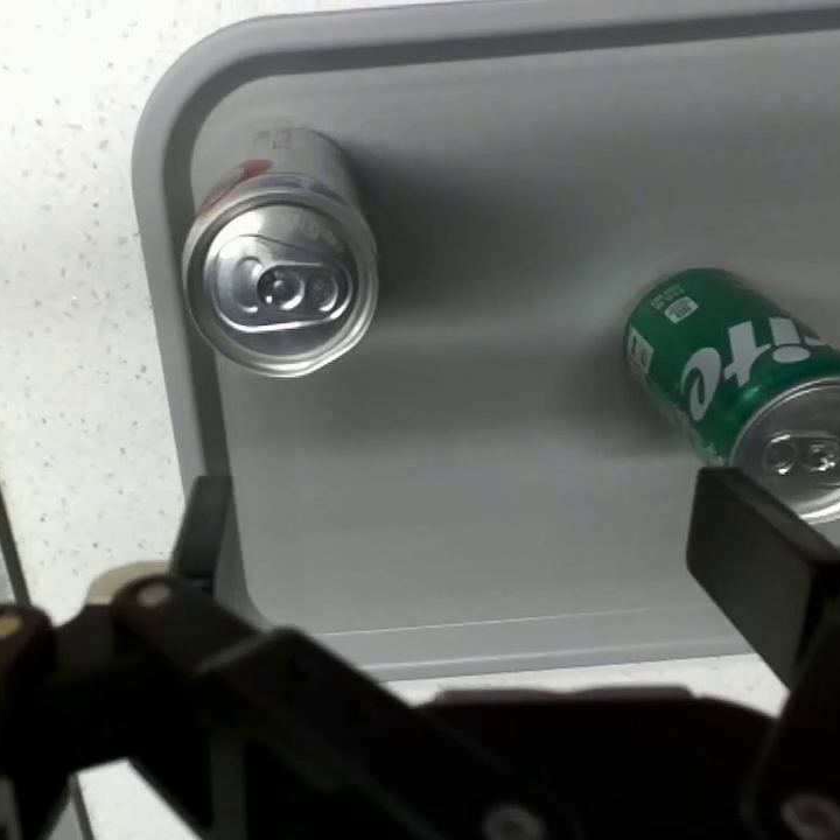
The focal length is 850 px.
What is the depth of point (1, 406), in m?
0.372
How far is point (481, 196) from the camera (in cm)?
33.4
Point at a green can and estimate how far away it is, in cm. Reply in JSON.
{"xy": [785, 410], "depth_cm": 26.2}
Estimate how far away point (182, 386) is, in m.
0.352
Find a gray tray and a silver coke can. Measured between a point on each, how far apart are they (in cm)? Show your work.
Gray tray: at (599, 144), depth ≈ 32.6 cm
Silver coke can: at (281, 252), depth ≈ 23.3 cm
Offset across the image ≈ 13.3 cm
Depth offset = 32.6 - 23.3 = 9.3 cm
Distance = √(offset across the image² + depth offset²) = √(13.3² + 9.3²) = 16.2 cm
